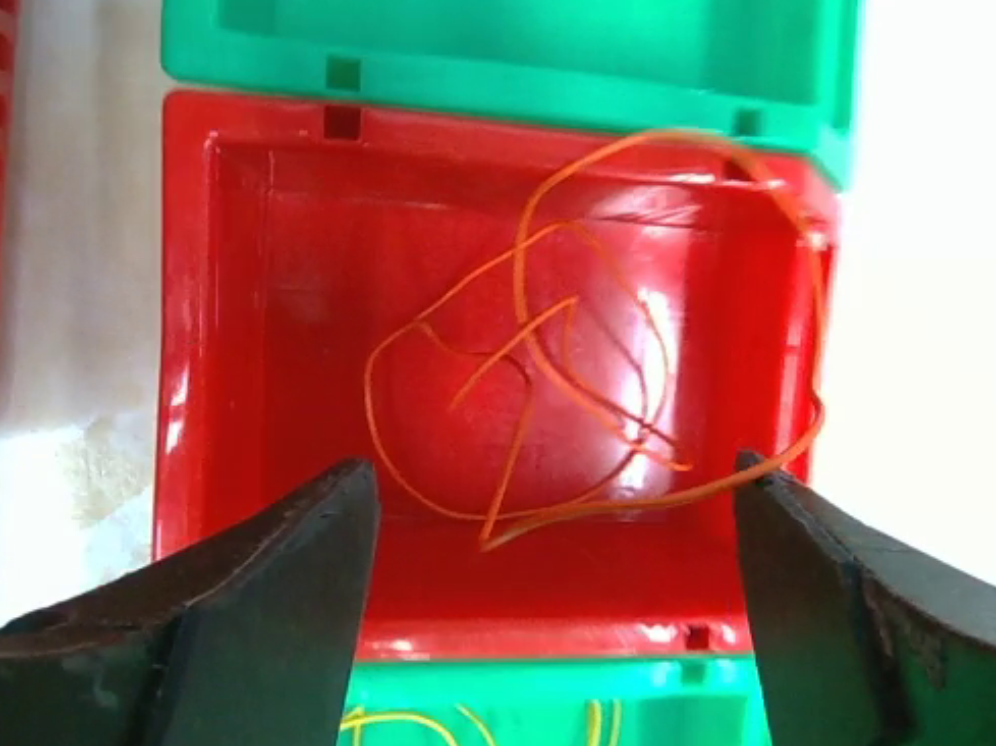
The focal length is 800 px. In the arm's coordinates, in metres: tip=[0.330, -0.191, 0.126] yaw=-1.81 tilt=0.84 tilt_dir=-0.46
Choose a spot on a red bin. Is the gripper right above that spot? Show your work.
Red bin: at (212, 335)
Going straight down, the gripper lands at: (477, 415)
Error right in the picture ≈ -0.064 m
Error up in the picture ≈ 0.027 m
Picture right, in the arm's axes = (cos(yaw), sin(yaw)) = (cos(-1.81), sin(-1.81)) = (-0.237, -0.972)
Picture up, in the arm's axes = (-sin(yaw), cos(yaw)) = (0.972, -0.237)
Move = error right × picture right + error up × picture up = -0.064 × (-0.237, -0.972) + 0.027 × (0.972, -0.237) = (0.041, 0.056) m
Target = tip + move = (0.330, -0.191) + (0.041, 0.056) = (0.371, -0.135) m
Distance to move = √(0.041² + 0.056²) = 0.069 m
Lined up (within 0.02 m)? 0.069 ≥ 0.02, so no
